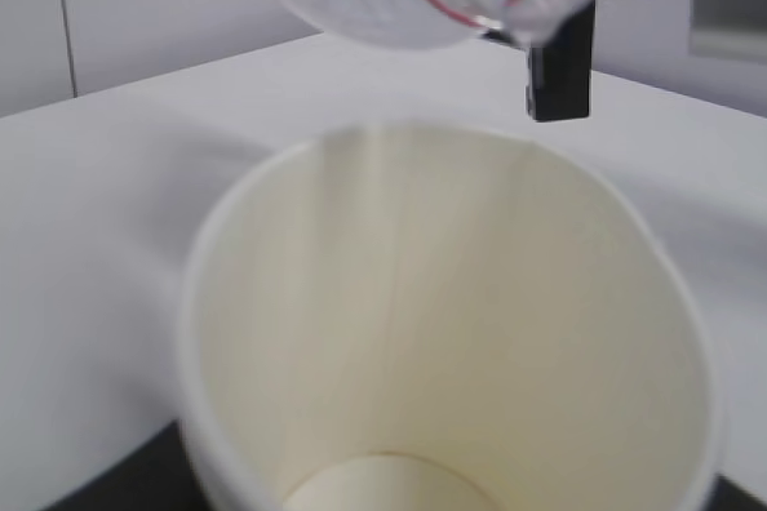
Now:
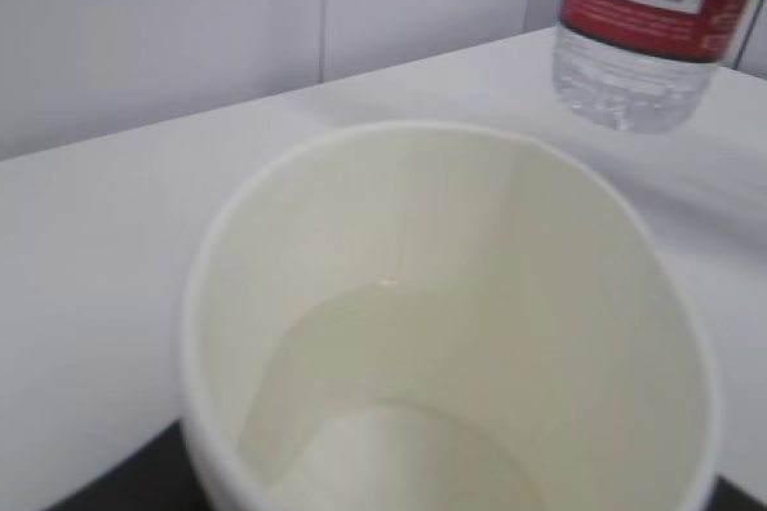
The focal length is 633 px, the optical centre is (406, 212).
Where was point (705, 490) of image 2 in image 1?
on the gripper
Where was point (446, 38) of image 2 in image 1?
[236, 38]
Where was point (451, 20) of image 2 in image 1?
[239, 18]
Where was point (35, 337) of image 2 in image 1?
out of view
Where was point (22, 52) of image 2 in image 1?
out of view
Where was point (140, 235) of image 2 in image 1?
out of view
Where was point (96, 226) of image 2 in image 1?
out of view
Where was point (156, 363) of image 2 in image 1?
out of view
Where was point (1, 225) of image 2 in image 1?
out of view
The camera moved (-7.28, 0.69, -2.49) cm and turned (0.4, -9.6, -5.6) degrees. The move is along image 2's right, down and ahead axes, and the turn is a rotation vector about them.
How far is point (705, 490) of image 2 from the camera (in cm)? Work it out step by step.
In image 1: it moves with the camera, so can't triangulate
Depth by eye ~ 7.3 cm
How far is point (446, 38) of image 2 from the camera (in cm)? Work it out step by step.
In image 1: (236, 38)
Lens distortion: small
Without the rotation = (236, 38) rotated by (-0.4, 9.6, 5.6) degrees = (363, 37)
Parallax in x = 363 - 446 = -83 px
Pixels from centre = 363 - 406 = -43 px
Depth = (focal length * move right - pixels from centre * move ahead) / parallax = (633 * (-7.28) - (-43) * (-2.49)) / (-83) = (-4608.24 - 107.07) / (-83) = -4715.31 / (-83) = 56.8 cm
